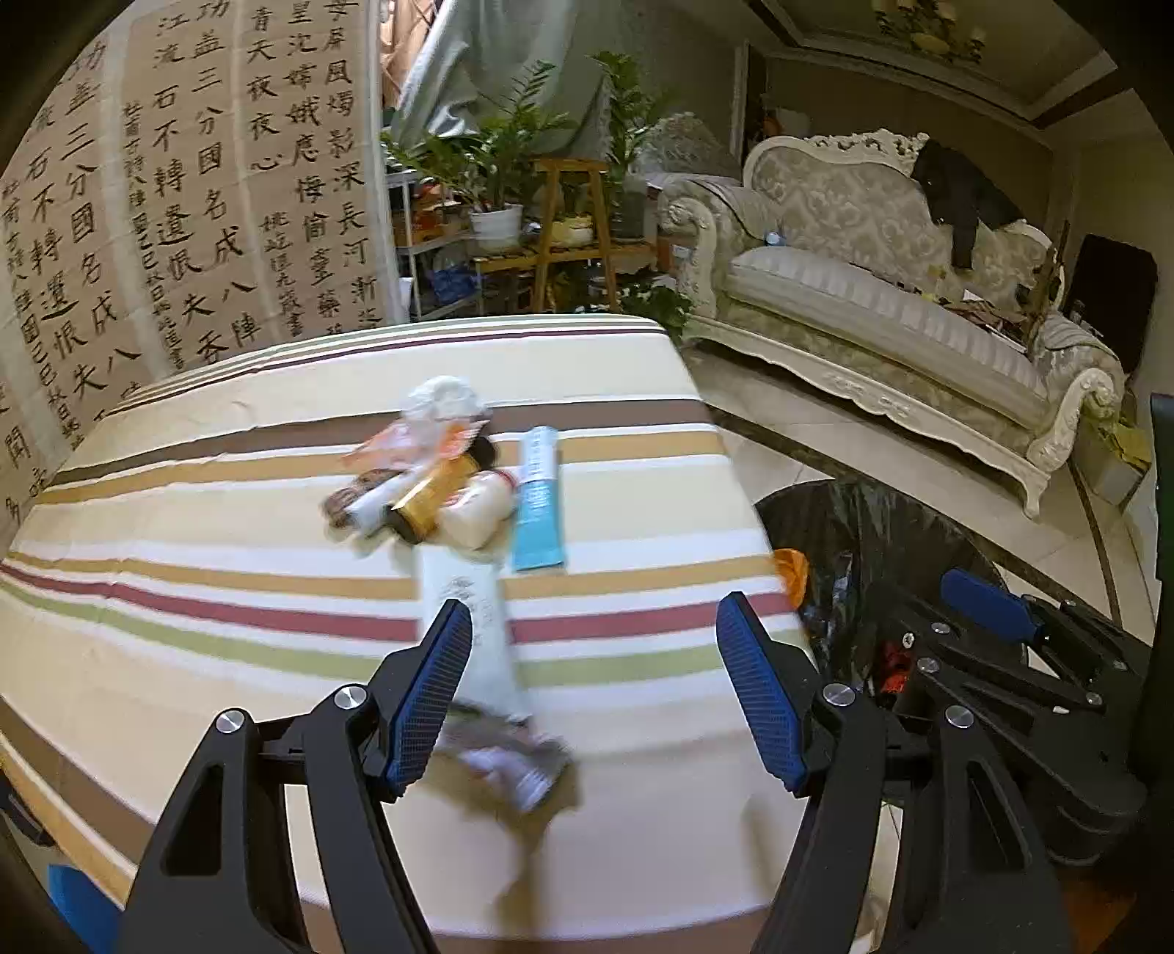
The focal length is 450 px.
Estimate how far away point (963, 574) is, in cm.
14.6
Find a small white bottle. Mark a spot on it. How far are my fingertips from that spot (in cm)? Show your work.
Where the fingertips would meet: pixel (591, 610), depth: about 13.1 cm
Small white bottle: pixel (470, 514), depth: about 19.1 cm
Ahead = object depth - fingertip depth = 19.1 - 13.1 = 6.0 cm
Right of the fingertips: about -5.3 cm
Down from the fingertips: about -2.5 cm
Distance = sqrt(ahead^2 + right^2 + down^2) = sqrt(6.0^2 + (-5.3)^2 + (-2.5)^2) = 8.4 cm
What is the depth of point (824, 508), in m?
0.346
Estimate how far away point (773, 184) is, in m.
1.580
